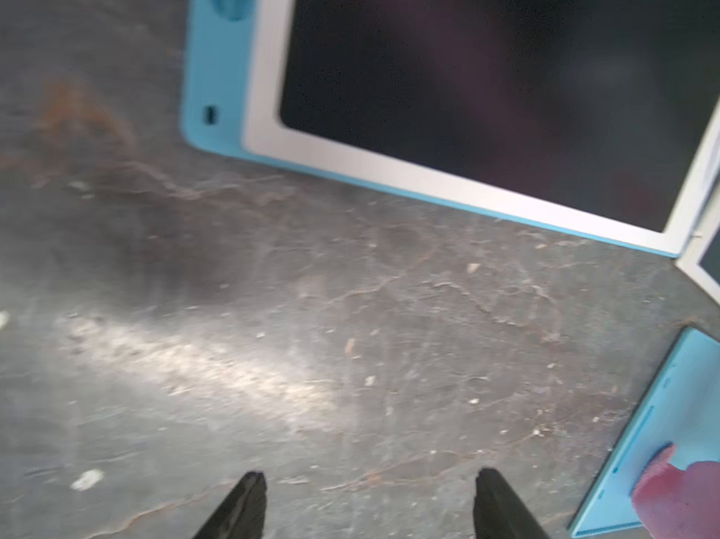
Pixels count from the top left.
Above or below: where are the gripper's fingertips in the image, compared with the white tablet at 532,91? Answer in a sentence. In the image, the gripper's fingertips are below the white tablet at 532,91.
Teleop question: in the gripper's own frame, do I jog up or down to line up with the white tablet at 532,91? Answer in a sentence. Move up.
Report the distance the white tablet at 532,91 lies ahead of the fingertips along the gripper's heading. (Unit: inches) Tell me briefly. Close to 4.2 inches.
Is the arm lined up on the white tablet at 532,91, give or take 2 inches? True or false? false
